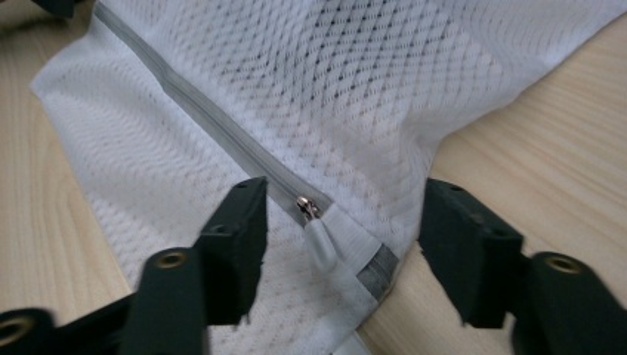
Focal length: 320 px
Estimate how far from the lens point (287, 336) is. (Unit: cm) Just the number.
12.0
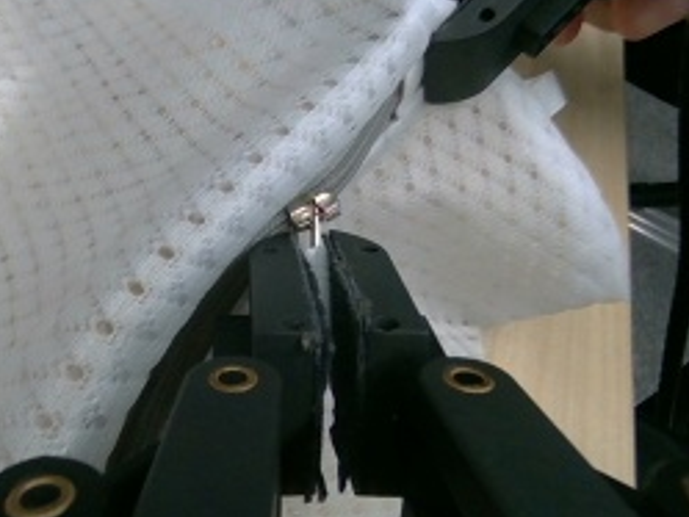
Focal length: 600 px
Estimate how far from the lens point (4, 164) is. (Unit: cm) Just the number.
14.2
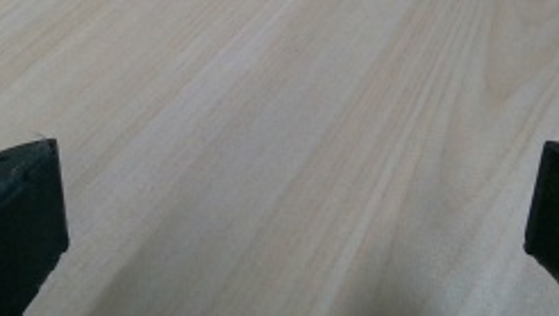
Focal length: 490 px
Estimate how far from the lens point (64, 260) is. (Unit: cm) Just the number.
11.4
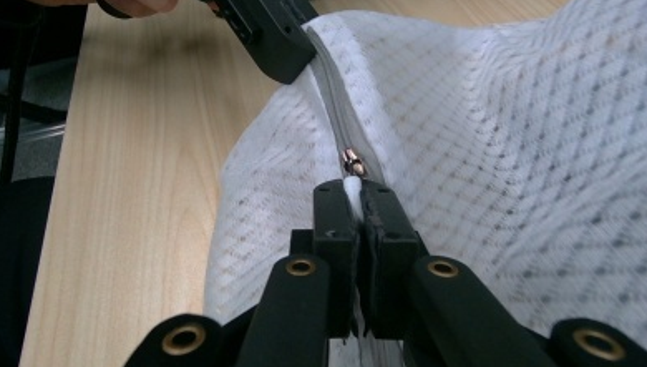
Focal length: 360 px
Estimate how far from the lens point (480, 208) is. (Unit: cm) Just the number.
13.7
